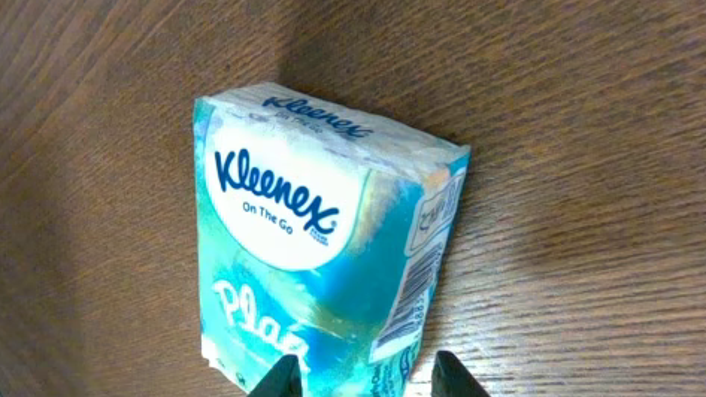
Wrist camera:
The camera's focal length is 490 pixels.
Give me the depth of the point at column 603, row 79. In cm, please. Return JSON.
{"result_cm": 7.9}
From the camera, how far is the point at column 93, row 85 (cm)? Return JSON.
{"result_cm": 16.4}
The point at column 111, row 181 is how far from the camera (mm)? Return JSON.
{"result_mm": 180}
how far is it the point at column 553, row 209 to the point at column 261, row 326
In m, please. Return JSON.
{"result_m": 0.064}
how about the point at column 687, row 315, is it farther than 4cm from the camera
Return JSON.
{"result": true}
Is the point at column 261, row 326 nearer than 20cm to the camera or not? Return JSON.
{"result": true}
